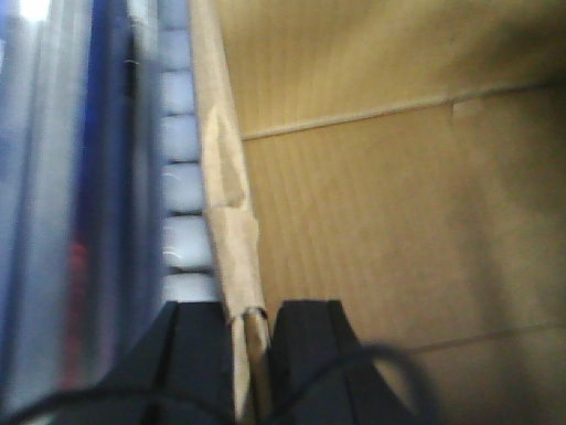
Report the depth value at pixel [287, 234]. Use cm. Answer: 32 centimeters.
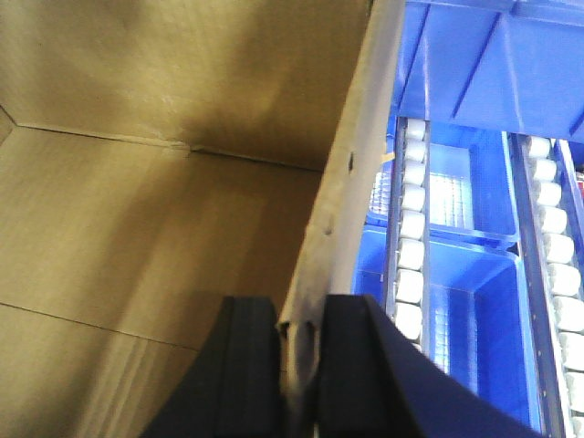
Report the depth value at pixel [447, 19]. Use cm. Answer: 45 centimeters.
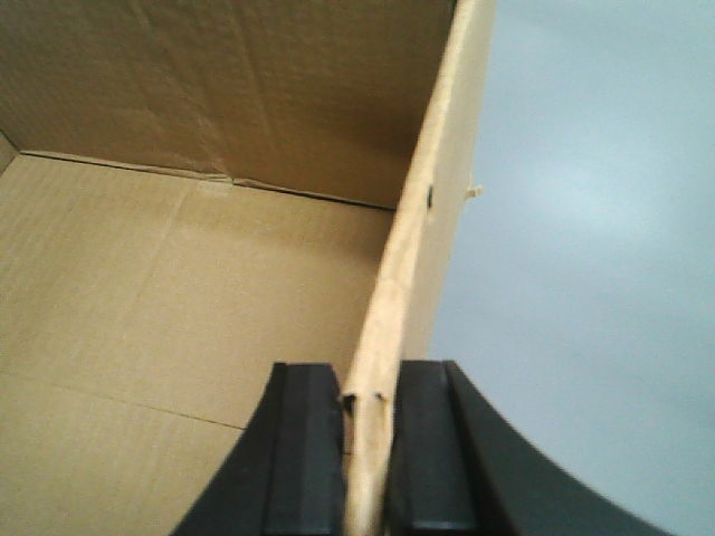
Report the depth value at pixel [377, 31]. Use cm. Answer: 24 centimeters.
